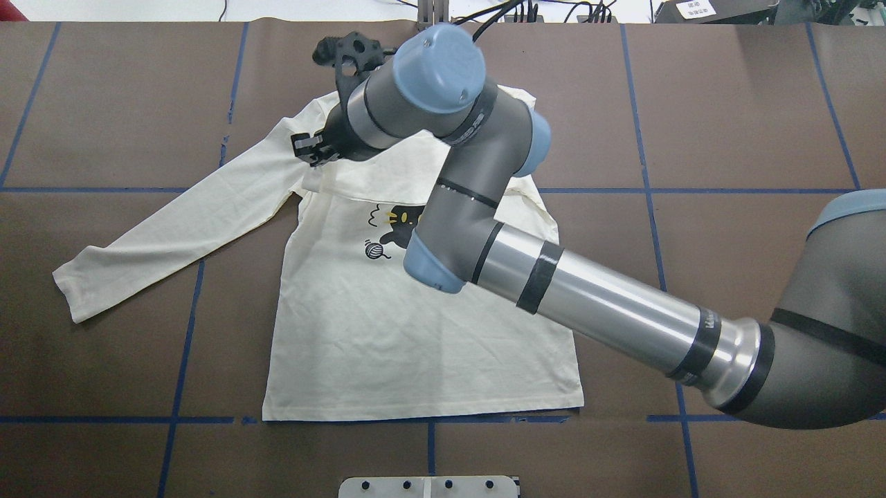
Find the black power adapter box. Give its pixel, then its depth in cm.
(669, 12), 111.9 cm
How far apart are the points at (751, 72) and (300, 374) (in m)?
1.06
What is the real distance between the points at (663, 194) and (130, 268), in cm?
95.7
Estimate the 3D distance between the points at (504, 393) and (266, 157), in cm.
60.7
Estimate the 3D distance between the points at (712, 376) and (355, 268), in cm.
56.6
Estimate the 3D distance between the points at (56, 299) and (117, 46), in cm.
54.1
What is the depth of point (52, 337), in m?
0.79
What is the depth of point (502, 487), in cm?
71.1
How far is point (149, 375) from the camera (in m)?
0.77
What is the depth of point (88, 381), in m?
0.77
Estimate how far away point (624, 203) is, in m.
0.90
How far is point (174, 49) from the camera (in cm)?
101.5
